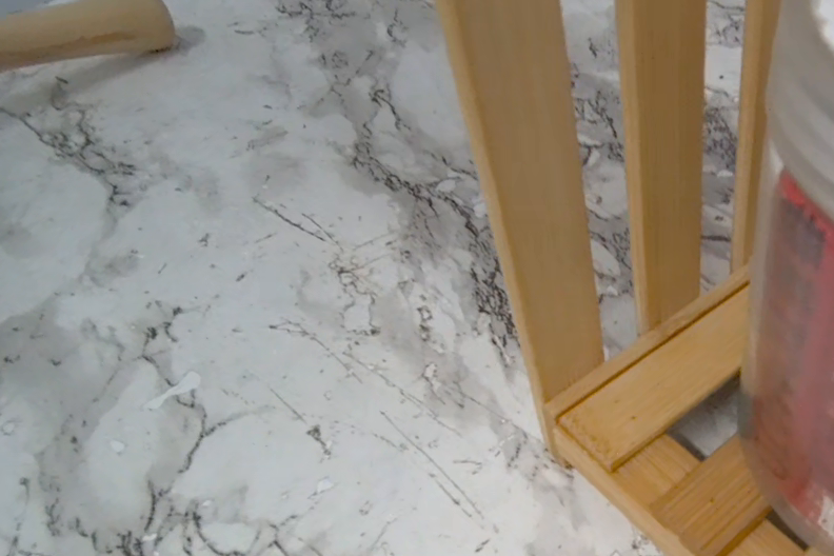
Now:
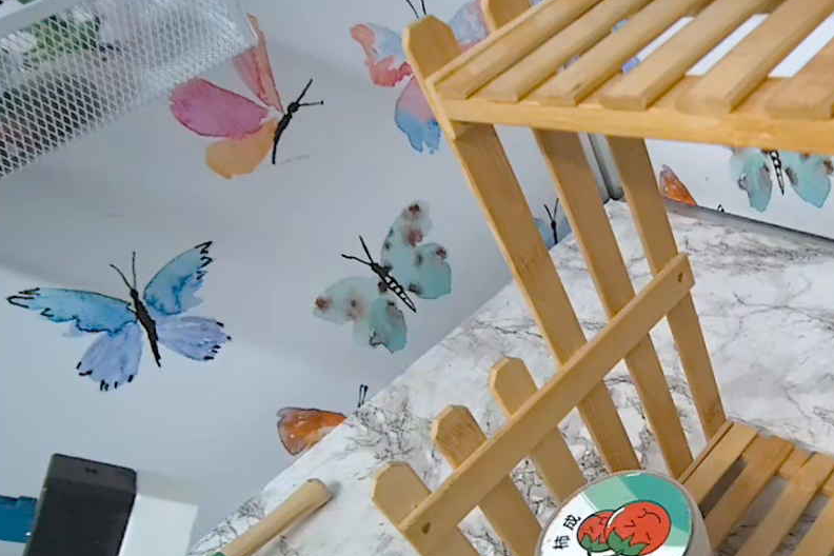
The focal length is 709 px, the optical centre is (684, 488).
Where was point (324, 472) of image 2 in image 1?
[175, 4]
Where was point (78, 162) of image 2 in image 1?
out of view
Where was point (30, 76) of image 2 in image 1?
out of view
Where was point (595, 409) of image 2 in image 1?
out of view
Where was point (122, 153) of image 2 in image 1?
out of view
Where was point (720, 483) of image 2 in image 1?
out of view
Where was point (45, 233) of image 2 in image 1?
out of view
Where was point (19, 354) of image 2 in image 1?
out of view
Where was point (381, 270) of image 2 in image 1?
out of view
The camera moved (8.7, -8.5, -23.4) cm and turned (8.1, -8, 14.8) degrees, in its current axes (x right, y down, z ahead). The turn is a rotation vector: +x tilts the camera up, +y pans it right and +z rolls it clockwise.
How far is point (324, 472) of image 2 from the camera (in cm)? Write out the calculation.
In image 1: (175, 4)
Lens distortion: small, but non-square pixels can throw off triangulation
Depth ≈ 62.2 cm
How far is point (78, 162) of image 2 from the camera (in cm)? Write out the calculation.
In image 1: out of view, so can't triangulate
Depth ≈ 53.1 cm
